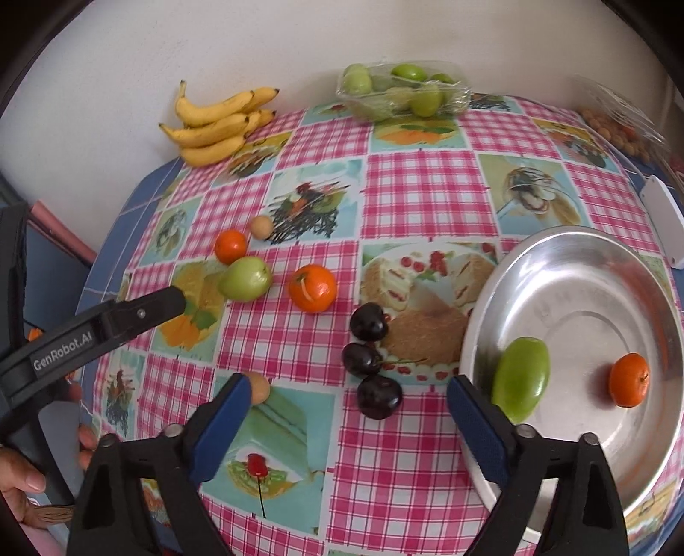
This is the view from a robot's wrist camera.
is there a checked tablecloth here
Yes.

Distance of the green fruit at (523, 377) from the lens, in metres?
0.123 m.

